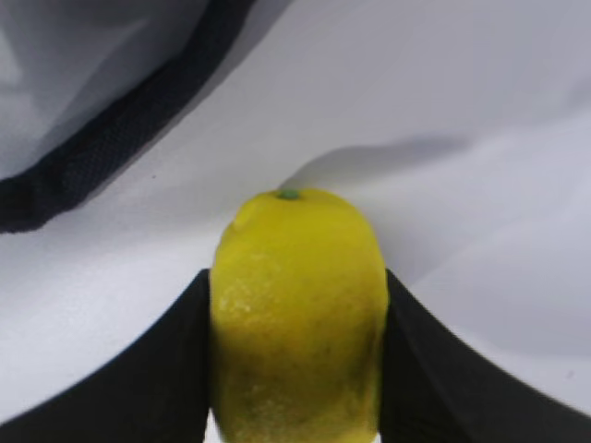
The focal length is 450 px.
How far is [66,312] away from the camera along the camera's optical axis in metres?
0.15

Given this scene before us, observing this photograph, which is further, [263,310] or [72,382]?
[72,382]

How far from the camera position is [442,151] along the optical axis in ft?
0.44

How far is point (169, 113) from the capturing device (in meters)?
0.12

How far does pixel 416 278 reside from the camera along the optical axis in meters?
0.14

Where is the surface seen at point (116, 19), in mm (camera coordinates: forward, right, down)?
(123, -49, -50)

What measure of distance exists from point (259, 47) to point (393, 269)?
0.256 feet

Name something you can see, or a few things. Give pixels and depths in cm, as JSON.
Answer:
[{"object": "lemon", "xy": [298, 314], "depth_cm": 9.5}]

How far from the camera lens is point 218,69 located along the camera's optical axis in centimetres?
13.3

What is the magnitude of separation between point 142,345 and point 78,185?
0.210 feet

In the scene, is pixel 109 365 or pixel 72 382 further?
pixel 72 382

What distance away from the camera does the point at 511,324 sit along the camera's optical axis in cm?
14.1

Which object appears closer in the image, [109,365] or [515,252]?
[109,365]

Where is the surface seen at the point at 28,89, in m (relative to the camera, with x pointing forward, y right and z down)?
(0.128, -0.076, -0.032)

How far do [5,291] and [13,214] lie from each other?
0.04 meters

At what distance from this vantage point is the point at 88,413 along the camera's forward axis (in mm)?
63

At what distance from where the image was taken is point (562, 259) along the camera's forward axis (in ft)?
0.45
